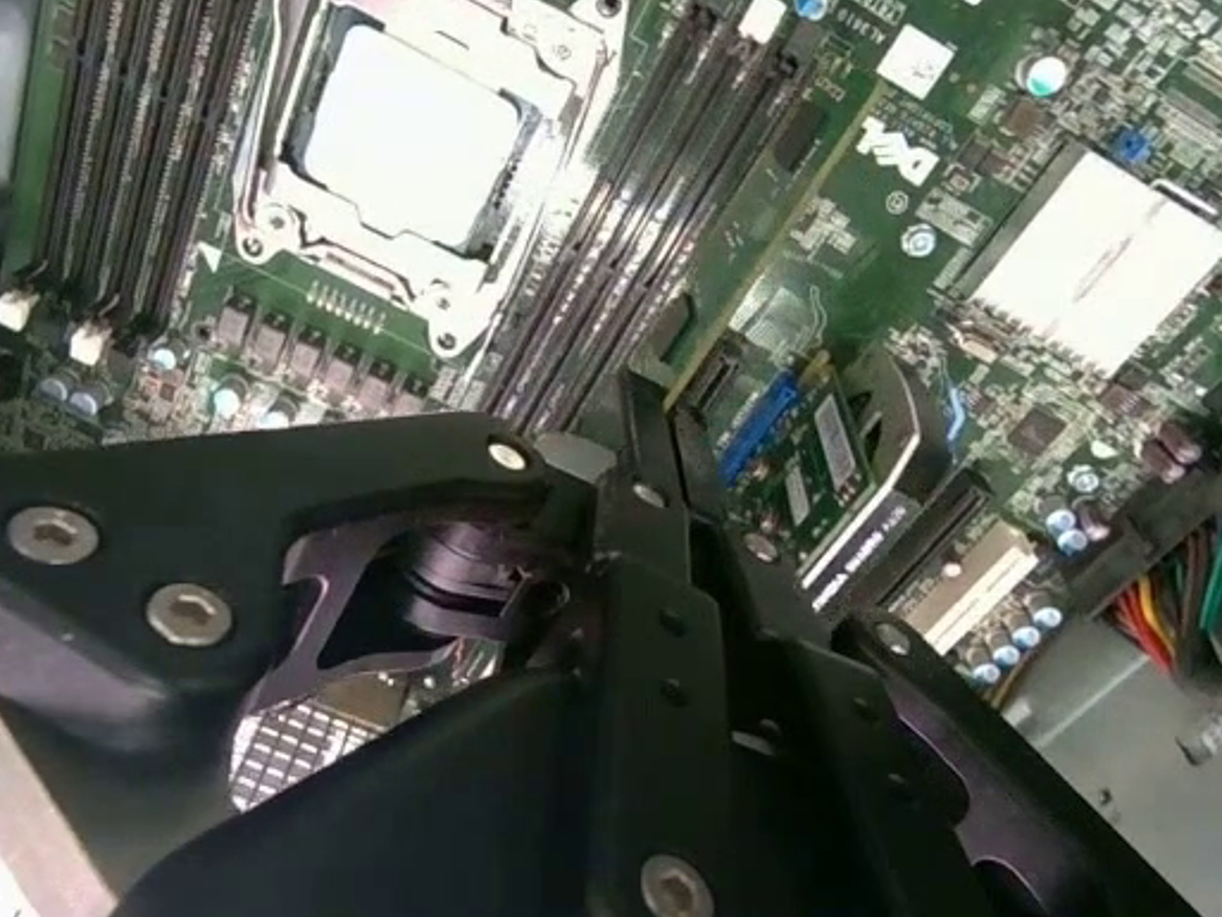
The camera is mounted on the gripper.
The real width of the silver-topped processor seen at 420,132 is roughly 4.3 centimeters.
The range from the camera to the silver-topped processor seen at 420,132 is 22.0 centimeters.
